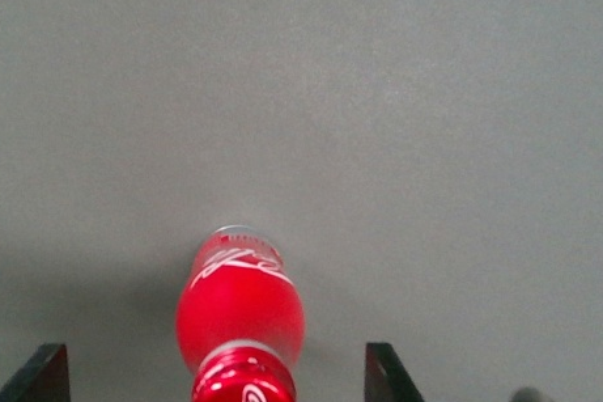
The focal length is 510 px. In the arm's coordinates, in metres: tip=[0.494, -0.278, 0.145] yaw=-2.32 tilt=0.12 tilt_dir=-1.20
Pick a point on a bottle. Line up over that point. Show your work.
Bottle: at (241, 312)
Where the gripper would land: (211, 352)
Error right in the picture ≈ 0.009 m
Error up in the picture ≈ 0.014 m
Picture right, in the arm's axes = (cos(yaw), sin(yaw)) = (cos(-2.32), sin(-2.32)) = (-0.681, -0.732)
Picture up, in the arm's axes = (-sin(yaw), cos(yaw)) = (0.732, -0.681)
Move = error right * picture right + error up * picture up = 0.009 * (-0.681, -0.732) + 0.014 * (0.732, -0.681) = (0.004, -0.016) m
Target = tip + move = (0.494, -0.278) + (0.004, -0.016) = (0.498, -0.294) m
Distance to move = sqrt(0.004^2 + (-0.016)^2) = 0.016 m
Lined up before moving (within 0.02 m)? 0.016 < 0.02, so yes
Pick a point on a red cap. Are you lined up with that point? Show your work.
Red cap: at (243, 386)
Where the gripper would land: (211, 352)
Error right in the picture ≈ 0.007 m
Error up in the picture ≈ 0.010 m, ignoring height (the point only appears below the landing spot because of the viewpoint)
Picture right, in the arm's axes = (cos(yaw), sin(yaw)) = (cos(-2.32), sin(-2.32)) = (-0.681, -0.732)
Picture up, in the arm's axes = (-sin(yaw), cos(yaw)) = (0.732, -0.681)
Move = error right * picture right + error up * picture up = 0.007 * (-0.681, -0.732) + 0.010 * (0.732, -0.681) = (0.003, -0.012) m
Target = tip + move = (0.494, -0.278) + (0.003, -0.012) = (0.497, -0.290) m
Distance to move = sqrt(0.003^2 + (-0.012)^2) = 0.012 m
Lined up (within 0.02 m)? 0.012 < 0.02, so yes
